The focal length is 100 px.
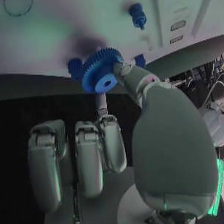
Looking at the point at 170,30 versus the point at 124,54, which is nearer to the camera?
the point at 170,30

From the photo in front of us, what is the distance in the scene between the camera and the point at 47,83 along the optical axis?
0.572 ft

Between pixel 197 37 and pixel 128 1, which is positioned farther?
pixel 197 37

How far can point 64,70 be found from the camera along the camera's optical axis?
143mm

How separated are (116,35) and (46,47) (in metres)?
0.08

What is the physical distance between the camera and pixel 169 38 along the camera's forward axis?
134mm

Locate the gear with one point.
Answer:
(103, 70)

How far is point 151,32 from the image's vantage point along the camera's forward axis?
0.12m

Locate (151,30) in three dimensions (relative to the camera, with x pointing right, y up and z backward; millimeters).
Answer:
(53, 93, -112)

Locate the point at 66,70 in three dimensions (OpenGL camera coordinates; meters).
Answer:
(-0.073, 0.052, -0.144)

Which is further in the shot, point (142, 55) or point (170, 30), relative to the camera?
point (142, 55)

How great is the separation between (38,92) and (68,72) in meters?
0.09

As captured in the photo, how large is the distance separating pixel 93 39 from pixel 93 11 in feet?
0.12

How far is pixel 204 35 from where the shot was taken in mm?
119

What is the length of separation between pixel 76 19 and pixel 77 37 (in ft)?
0.07

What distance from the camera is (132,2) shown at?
6.9 centimetres

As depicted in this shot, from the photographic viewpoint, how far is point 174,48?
170mm

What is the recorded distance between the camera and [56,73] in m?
0.14
